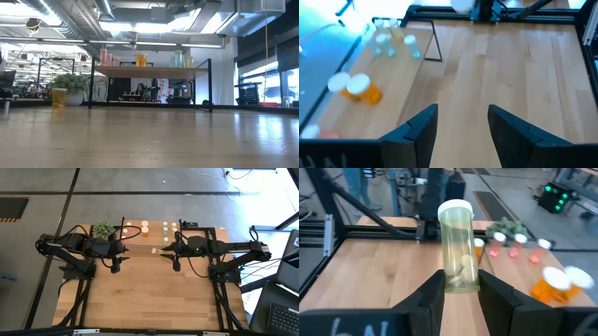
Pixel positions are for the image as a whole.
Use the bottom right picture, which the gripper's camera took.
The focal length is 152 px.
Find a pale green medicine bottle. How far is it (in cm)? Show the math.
Position in the image: (459, 247)
Edge pixels: (454, 199), (462, 292)
Size in the image = √((462 - 454)² + (292 - 199)²) = 93 px
True size ≈ 6.6 cm
Distance = focal length · true size / size in the image = 152 · 6.6 / 93 = 10.8 cm
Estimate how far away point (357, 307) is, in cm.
40.8
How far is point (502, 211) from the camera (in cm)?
290.8
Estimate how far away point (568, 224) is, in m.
2.79
